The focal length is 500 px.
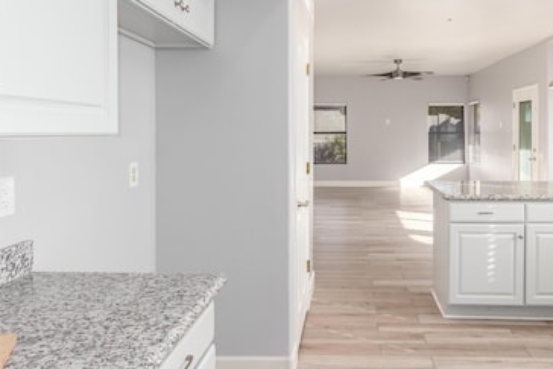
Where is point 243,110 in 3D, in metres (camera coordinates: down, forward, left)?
(-0.39, 2.62, 0.16)

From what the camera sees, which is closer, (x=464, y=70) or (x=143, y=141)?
(x=143, y=141)

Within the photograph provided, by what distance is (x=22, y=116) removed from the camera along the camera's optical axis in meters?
1.07

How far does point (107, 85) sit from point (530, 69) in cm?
726

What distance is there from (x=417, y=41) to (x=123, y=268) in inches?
227

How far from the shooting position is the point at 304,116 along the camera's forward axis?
3414 millimetres

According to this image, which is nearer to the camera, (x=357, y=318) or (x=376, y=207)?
(x=357, y=318)

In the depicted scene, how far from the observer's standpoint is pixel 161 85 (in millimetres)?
2686

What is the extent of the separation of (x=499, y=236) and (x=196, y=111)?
218 centimetres

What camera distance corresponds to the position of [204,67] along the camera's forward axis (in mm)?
2628

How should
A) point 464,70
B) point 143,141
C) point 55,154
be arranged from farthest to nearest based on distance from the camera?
point 464,70 > point 143,141 > point 55,154

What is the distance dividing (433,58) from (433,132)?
3.15 meters

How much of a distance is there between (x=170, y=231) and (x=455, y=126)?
984 cm

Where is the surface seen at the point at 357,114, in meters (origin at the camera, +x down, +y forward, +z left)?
(-1.64, 11.35, -1.91)

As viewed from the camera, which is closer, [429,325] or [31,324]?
[31,324]

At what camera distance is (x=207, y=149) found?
8.77 ft

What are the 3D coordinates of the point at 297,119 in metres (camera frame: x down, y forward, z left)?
(-0.38, 2.88, -0.13)

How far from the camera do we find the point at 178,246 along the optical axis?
2.75 meters

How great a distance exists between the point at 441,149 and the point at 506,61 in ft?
11.1

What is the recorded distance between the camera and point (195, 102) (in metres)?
2.66

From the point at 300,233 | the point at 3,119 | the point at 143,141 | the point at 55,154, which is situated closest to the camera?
the point at 3,119

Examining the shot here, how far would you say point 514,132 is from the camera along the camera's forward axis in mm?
7941

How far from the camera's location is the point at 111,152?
2305mm
